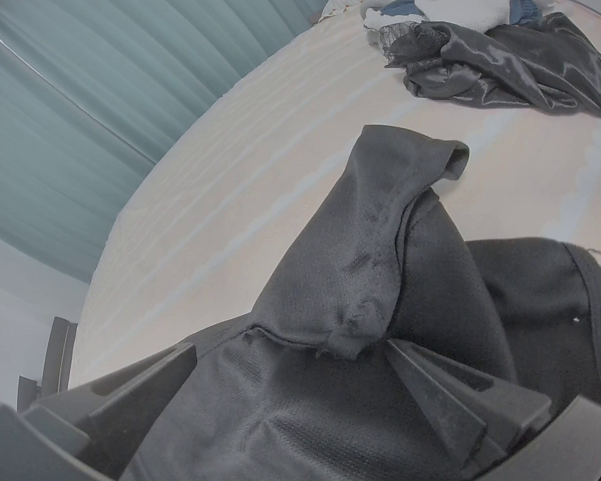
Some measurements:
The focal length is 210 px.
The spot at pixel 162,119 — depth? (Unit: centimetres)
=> about 99.4 cm
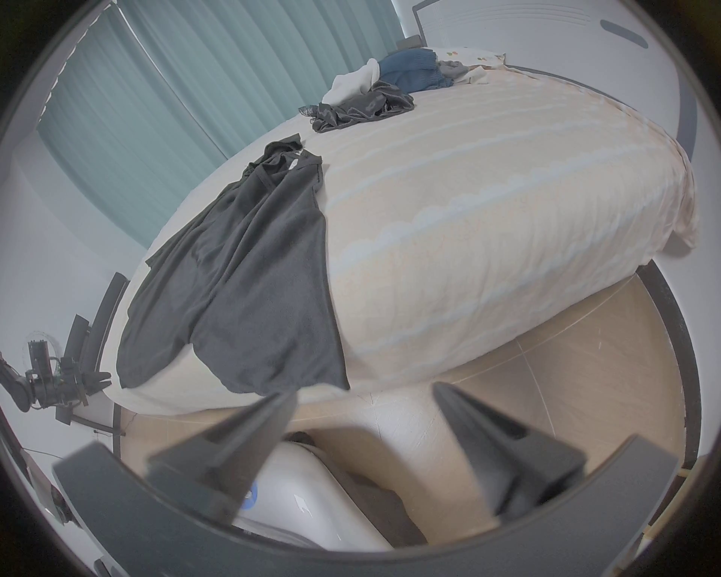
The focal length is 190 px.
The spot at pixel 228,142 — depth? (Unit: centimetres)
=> about 116.4 cm
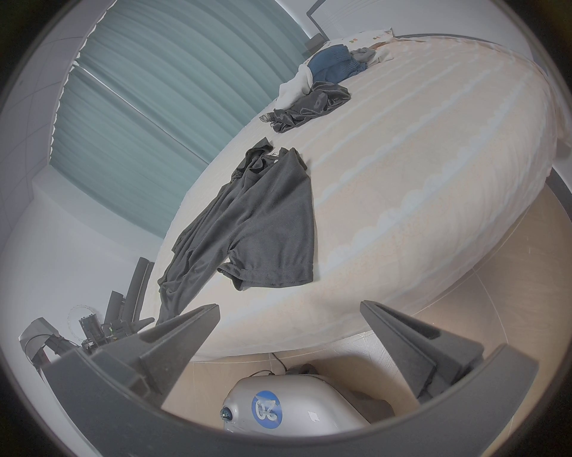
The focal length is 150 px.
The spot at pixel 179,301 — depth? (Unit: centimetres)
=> about 29.5 cm
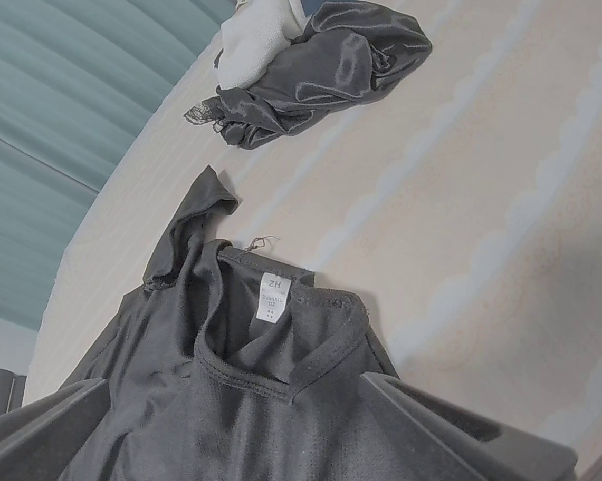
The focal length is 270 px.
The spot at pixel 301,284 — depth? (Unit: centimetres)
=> about 15.6 cm
